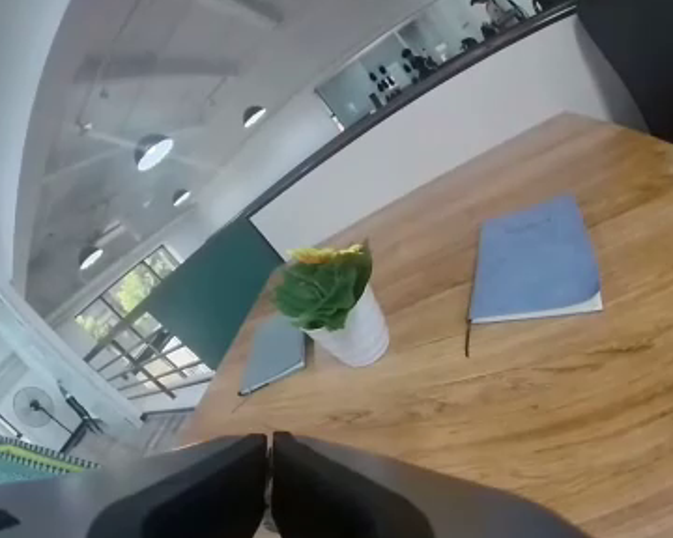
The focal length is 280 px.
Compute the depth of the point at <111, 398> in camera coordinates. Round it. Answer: 2.1 metres.
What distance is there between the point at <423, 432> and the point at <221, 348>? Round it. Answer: Straight line: 1.2 metres.
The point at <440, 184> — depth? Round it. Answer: The depth is 0.7 metres.
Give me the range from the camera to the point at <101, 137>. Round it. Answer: Close to 2.7 metres.
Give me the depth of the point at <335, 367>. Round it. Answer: I'd estimate 0.4 metres.
